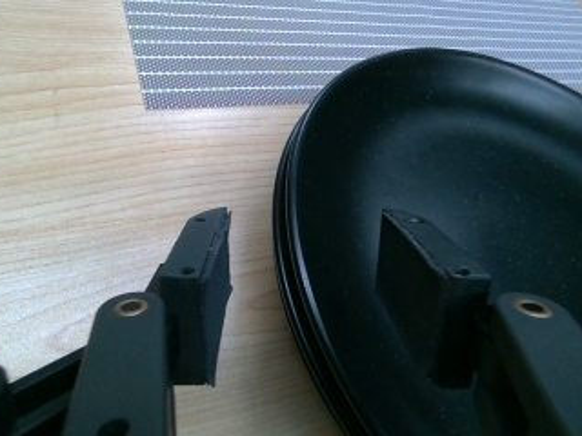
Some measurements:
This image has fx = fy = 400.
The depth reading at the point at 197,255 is 80 mm.
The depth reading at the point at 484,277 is 72 mm.
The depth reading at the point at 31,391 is 59 mm.
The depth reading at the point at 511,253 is 187 mm.
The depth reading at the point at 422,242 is 85 mm.
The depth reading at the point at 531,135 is 210 mm.
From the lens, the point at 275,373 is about 139 mm away.
